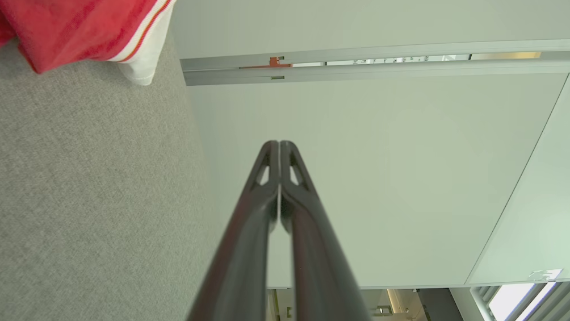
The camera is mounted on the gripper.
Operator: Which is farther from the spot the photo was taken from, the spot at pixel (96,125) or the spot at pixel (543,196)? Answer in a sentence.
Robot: The spot at pixel (543,196) is the more distant one.
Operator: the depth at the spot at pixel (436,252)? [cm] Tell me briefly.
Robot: Depth: 108.2cm.
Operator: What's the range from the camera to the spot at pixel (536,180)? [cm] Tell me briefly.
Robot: Depth: 88.4cm.
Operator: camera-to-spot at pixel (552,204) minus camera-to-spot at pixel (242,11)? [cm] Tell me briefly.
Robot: 33.6cm farther.
